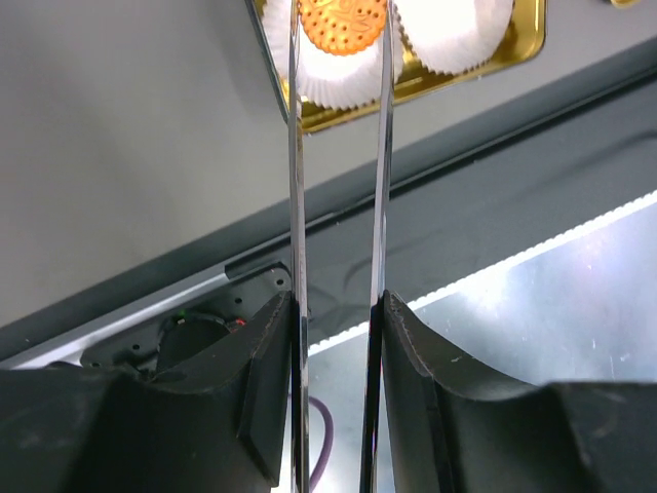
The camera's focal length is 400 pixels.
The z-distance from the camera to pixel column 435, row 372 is 2.9 inches.
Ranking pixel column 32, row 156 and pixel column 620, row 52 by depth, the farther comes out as pixel column 620, row 52.
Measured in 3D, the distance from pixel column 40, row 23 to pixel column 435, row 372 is 11.6 inches.
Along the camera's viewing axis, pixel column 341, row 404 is 18.2 inches out.
